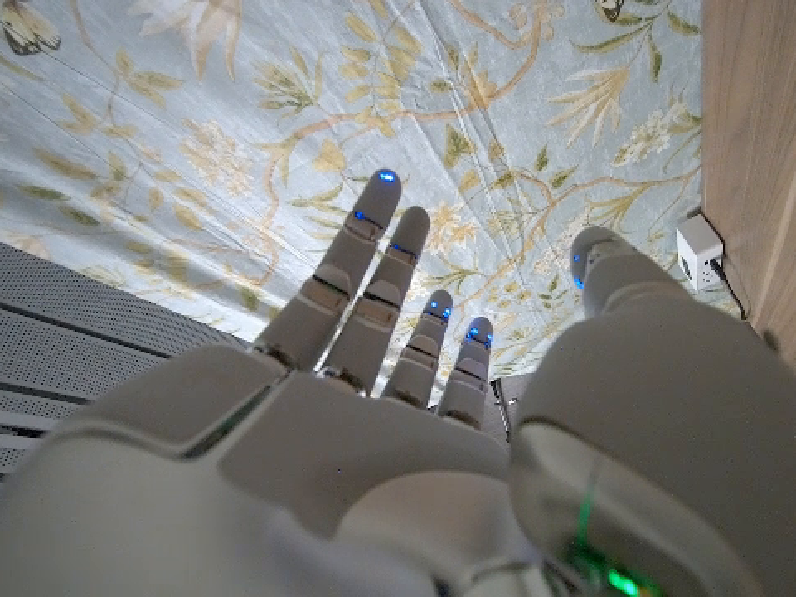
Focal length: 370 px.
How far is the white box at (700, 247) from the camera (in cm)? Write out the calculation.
Actual size ~ 14.3 cm
Edge pixels: (695, 214), (706, 288)
Size in pixels = sqrt((706 - 695)**2 + (288 - 214)**2) = 75 px
Depth = focal length * actual size / size in pixels = 370 * 14.3 / 75 = 70.5 cm
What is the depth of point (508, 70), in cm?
41.5
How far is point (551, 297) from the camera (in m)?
0.790
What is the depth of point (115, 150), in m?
0.411
